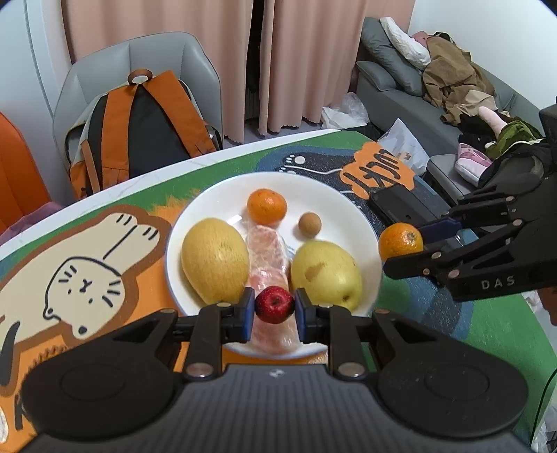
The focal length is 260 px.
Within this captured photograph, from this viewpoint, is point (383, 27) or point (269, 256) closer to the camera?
point (269, 256)

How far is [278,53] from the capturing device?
4.165 ft

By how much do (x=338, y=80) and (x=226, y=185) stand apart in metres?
1.857

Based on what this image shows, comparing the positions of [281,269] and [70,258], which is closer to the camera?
[281,269]

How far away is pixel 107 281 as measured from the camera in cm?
24.3

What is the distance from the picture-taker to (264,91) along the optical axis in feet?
4.729

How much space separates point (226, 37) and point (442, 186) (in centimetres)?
132.4

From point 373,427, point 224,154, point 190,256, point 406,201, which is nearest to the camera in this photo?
point 373,427

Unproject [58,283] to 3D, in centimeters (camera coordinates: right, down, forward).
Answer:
(-26.8, 6.2, 23.0)

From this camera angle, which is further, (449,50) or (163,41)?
(449,50)

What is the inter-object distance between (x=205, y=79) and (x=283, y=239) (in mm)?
511

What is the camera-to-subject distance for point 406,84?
4.905 feet

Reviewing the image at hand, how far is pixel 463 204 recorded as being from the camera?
186 millimetres

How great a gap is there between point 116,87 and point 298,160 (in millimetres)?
520

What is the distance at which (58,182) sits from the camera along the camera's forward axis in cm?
62.7

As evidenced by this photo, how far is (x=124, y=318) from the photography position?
0.721ft

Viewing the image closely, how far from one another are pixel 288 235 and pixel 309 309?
17.3cm

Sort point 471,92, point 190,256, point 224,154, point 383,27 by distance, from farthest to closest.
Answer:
point 383,27 > point 471,92 > point 224,154 > point 190,256

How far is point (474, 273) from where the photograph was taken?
0.109m

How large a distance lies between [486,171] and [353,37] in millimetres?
1372

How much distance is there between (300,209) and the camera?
0.988ft

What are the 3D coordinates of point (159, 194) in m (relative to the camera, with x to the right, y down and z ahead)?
(-0.159, -0.051, 0.327)

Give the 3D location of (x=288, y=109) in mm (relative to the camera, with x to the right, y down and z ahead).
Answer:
(85, -852, 1661)
